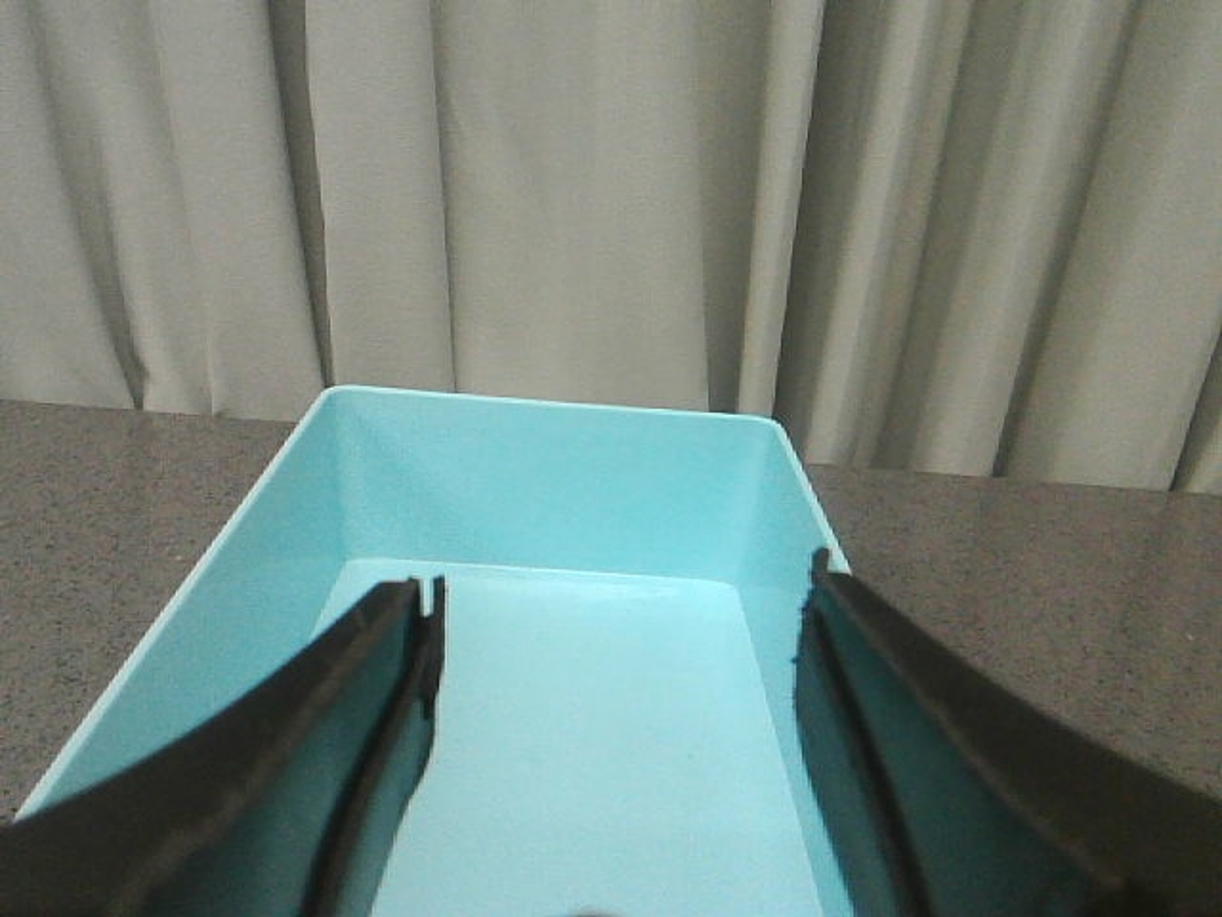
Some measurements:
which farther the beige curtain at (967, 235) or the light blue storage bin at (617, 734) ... the beige curtain
